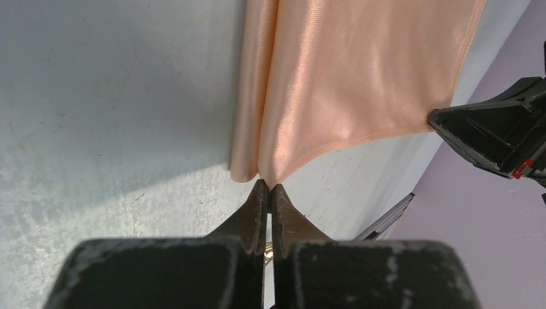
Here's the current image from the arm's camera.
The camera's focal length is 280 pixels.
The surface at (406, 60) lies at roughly 9 inches from the camera.
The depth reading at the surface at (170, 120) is 4 inches.
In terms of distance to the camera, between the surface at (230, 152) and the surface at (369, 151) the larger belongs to the surface at (369, 151).
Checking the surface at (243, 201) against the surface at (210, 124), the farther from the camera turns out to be the surface at (243, 201).
